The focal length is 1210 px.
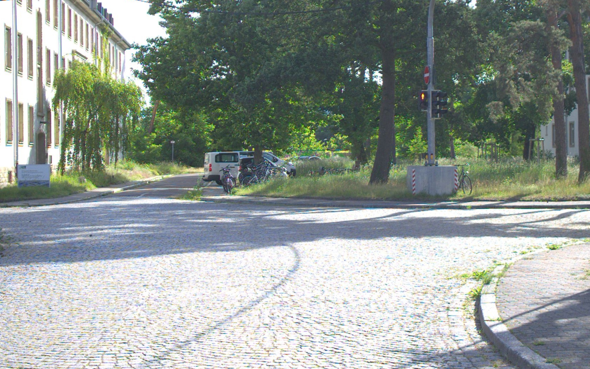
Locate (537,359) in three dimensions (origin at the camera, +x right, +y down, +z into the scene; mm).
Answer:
(1761, 1264, 8800)

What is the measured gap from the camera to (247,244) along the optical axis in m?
20.1

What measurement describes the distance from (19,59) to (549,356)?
51.5 metres

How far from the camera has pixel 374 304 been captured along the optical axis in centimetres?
1265

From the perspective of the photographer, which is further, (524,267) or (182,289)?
(524,267)

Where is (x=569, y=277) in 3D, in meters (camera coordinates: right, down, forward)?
(3.28, 1.10, 14.46)

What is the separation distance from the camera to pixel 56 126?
6767cm

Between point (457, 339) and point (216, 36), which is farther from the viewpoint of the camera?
point (216, 36)

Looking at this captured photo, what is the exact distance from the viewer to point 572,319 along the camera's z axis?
10.8 meters

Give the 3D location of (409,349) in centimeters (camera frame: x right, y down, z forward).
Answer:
(93, 133, 985)

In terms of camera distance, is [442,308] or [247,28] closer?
[442,308]

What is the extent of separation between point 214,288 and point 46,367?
496 centimetres

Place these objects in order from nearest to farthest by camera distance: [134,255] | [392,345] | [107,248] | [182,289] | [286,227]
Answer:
[392,345]
[182,289]
[134,255]
[107,248]
[286,227]

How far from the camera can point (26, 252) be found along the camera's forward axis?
1923cm

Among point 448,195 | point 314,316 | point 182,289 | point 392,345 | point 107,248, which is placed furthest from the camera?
point 448,195

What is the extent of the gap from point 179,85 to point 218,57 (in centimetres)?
374

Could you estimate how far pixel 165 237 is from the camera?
875 inches

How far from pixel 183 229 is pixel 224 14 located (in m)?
32.7

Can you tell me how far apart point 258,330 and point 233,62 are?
149ft

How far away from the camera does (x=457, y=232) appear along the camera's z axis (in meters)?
23.4

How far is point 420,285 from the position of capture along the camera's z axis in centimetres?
1448

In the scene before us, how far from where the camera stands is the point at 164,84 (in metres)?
57.9

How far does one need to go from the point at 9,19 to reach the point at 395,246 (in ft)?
127
